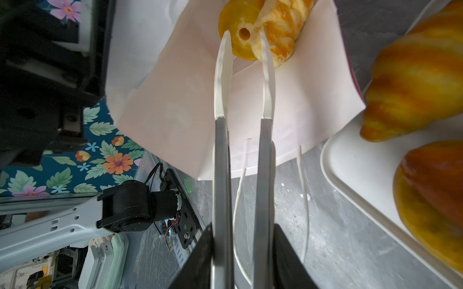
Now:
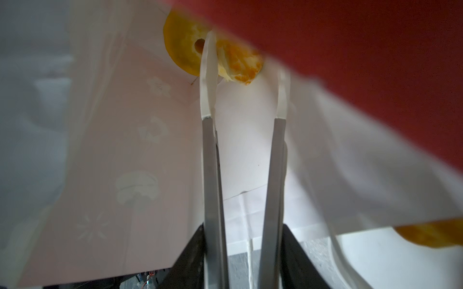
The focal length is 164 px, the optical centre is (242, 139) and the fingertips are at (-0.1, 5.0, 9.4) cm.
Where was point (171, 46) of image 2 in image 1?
[222, 27]
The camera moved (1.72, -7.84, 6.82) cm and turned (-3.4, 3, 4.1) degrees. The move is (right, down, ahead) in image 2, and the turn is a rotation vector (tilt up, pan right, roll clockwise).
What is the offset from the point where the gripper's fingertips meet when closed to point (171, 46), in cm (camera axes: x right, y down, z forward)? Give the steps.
In image 1: (222, 27)
Lens distortion: small, but non-square pixels can throw off triangulation
Estimated depth ≈ 15.2 cm
Right of the camera ≈ -6.7 cm
Down from the camera ≈ -8.2 cm
From the fingertips = (right, down, depth) - fingertips = (-6.7, -8.2, 15.2) - (-0.1, 5.0, 9.4) = (-6.6, -13.2, 5.8) cm
If I closed now, would that point be between the fingertips? no
